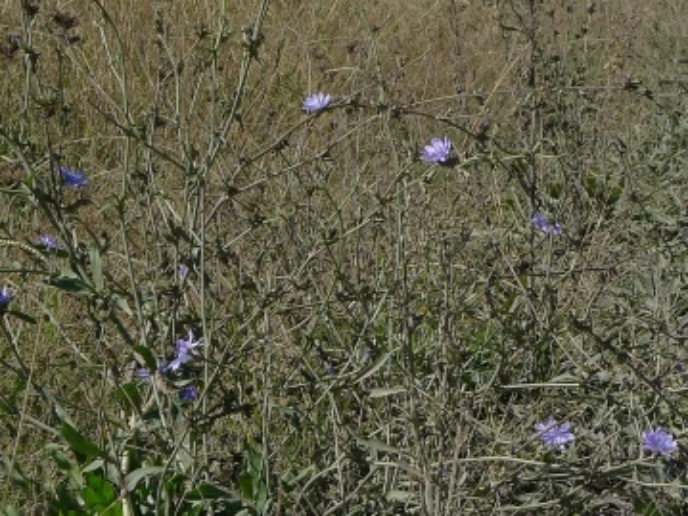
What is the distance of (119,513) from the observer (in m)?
2.57

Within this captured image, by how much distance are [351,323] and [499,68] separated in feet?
8.91

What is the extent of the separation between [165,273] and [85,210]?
118 centimetres

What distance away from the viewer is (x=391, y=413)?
2844 millimetres

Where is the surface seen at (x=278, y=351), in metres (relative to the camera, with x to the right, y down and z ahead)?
(-0.12, 0.17, 2.94)

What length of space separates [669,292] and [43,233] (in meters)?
1.52

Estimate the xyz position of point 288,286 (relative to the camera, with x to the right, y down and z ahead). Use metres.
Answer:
(-0.10, 0.05, 2.82)

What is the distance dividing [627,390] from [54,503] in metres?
1.03

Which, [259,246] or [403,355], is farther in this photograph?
[259,246]

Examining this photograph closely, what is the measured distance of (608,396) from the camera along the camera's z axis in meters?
2.80

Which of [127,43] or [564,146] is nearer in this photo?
[564,146]

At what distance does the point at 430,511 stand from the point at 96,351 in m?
1.21

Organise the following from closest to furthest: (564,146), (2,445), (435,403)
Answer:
(435,403) < (2,445) < (564,146)

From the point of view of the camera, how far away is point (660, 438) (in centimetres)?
268

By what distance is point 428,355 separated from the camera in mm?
3011

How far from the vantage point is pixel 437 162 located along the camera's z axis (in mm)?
2908

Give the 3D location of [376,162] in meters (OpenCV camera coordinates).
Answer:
(0.08, -0.23, 3.89)

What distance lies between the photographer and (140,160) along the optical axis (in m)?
3.75

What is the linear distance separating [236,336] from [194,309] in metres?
0.10

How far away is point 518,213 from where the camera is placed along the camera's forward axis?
3.86 meters

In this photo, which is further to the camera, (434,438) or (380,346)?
(380,346)

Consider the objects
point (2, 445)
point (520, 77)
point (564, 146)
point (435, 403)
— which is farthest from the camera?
point (520, 77)

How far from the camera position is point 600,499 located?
8.95 ft
